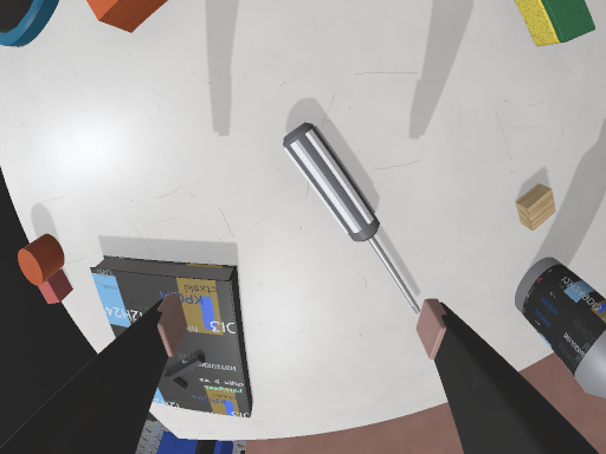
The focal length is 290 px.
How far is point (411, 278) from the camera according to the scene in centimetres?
20.6

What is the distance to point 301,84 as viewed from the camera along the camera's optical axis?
0.509 ft

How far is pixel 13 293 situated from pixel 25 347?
8.5 cm

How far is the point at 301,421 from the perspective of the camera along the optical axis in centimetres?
28.1

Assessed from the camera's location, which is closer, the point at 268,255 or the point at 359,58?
the point at 359,58

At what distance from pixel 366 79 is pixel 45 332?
561mm

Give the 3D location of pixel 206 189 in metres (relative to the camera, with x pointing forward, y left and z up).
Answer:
(0.179, 0.063, 0.024)

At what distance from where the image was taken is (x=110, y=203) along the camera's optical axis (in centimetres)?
18.2

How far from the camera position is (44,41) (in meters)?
0.128

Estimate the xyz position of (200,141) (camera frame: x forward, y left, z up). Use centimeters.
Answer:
(16.7, 6.5, 5.4)

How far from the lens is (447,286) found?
8.26 inches

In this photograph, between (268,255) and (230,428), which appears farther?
(230,428)

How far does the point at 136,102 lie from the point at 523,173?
0.935ft

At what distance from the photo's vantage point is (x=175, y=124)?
0.533 ft

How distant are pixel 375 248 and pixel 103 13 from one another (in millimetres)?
222

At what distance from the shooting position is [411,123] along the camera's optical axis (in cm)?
16.3

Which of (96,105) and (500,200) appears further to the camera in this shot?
(500,200)

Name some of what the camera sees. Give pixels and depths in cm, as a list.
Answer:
- block (535, 206): 16.6 cm
- screwdriver (337, 192): 15.8 cm
- bottle (567, 319): 14.6 cm
- cylinder (40, 259): 16.9 cm
- book (202, 335): 20.0 cm
- hex key (181, 369): 20.8 cm
